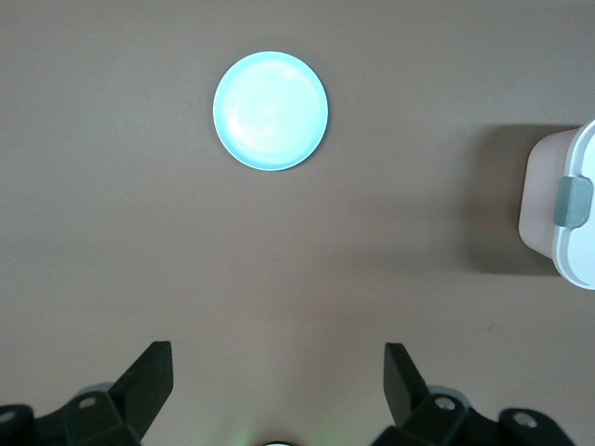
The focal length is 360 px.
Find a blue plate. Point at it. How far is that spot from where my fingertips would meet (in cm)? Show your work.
Where the fingertips would meet: pixel (277, 363), depth: about 16.4 cm
Blue plate: pixel (270, 104), depth: about 58.6 cm
Forward = object depth - fingertip depth = 58.6 - 16.4 = 42.2 cm
Right of the fingertips: about -3.9 cm
Down from the fingertips: about -26.2 cm
Total distance = sqrt(forward^2 + right^2 + down^2) = sqrt(42.2^2 + (-3.9)^2 + (-26.2)^2) = 49.8 cm
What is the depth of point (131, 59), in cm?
58.4
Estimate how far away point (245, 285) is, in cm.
65.3
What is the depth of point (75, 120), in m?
0.60
